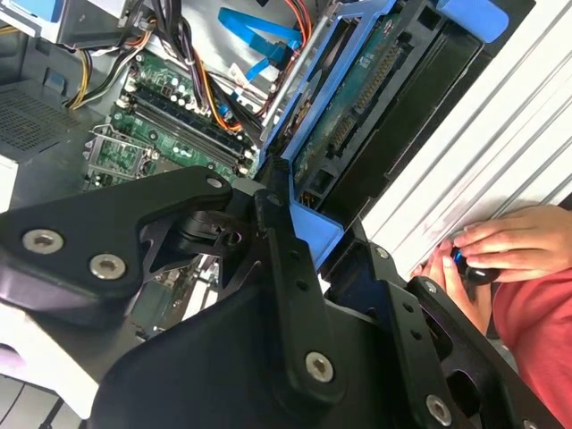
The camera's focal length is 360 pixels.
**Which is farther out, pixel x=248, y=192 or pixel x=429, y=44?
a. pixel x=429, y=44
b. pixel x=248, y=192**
b.

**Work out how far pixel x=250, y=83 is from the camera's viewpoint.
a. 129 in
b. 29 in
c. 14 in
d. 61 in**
c.

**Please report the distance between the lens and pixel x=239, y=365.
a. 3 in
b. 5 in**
a.

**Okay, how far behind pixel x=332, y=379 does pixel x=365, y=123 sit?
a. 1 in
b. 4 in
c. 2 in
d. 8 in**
c.

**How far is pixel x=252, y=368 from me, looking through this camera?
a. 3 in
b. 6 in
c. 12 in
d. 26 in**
a.

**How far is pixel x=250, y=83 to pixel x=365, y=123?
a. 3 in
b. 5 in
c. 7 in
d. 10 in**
d.

